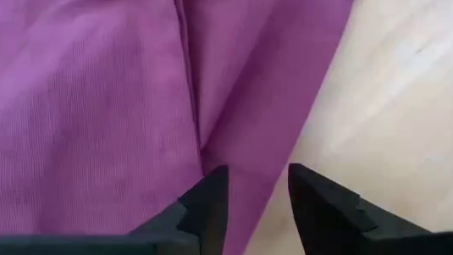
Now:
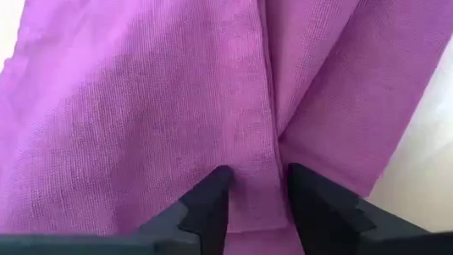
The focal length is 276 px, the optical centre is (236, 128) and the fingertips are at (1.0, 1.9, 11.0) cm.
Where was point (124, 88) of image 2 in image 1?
[56, 103]
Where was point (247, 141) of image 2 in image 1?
[172, 153]
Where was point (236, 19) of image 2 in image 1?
[163, 47]
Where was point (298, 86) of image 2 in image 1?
[215, 104]
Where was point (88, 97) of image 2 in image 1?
[20, 111]
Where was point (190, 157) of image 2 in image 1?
[116, 168]
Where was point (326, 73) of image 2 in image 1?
[237, 99]
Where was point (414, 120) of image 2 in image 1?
[305, 132]
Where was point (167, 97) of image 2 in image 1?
[97, 113]
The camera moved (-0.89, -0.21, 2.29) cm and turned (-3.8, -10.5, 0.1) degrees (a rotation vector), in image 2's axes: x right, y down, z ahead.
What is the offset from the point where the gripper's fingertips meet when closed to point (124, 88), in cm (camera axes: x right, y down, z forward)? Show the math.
Same point in image 1: (56, 103)
Lens distortion: small
With the camera's turn undone = (56, 103) rotated by (3.8, 10.5, -0.1) degrees = (120, 88)
Disparity in x = 120 - 124 = -4 px, too small to triangulate
Depth: about 10.9 cm
Right of the camera = (x - centre x) * depth / focal length = (124 - 236) * 10.9 / 276 = -4.4 cm
Down from the camera = (y - centre y) * depth / focal length = (88 - 128) * 10.9 / 276 = -1.6 cm
From the fingertips = (right, down, depth) - fingertips = (-4.4, -1.6, 10.9) - (1.0, 1.9, 11.0) = (-5.4, -3.5, -0.1) cm
Would closing now pinch that exact spot? no
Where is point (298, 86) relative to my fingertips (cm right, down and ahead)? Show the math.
Same point in image 1: (215, 104)
Lens distortion: small
With the camera's turn undone = (215, 104) rotated by (3.8, 10.5, -0.1) degrees = (266, 85)
Disparity in x = 266 - 298 = -32 px
Pixels from centre = 266 - 236 = 30 px
Depth = (focal length * move right - pixels from centre * move ahead) / disparity = (276 * (-0.89) - 30 * 2.29) / (-32) = (-245.64 - 68.7) / (-32) = -314.34 / (-32) = 9.8 cm
Right of the camera = (x - centre x) * depth / focal length = (298 - 236) * 9.8 / 276 = 2.2 cm
Down from the camera = (y - centre y) * depth / focal length = (86 - 128) * 9.8 / 276 = -1.5 cm
From the fingertips = (right, down, depth) - fingertips = (2.2, -1.5, 9.8) - (1.0, 1.9, 11.0) = (1.2, -3.4, -1.2) cm
Would closing now pinch that exact spot? no
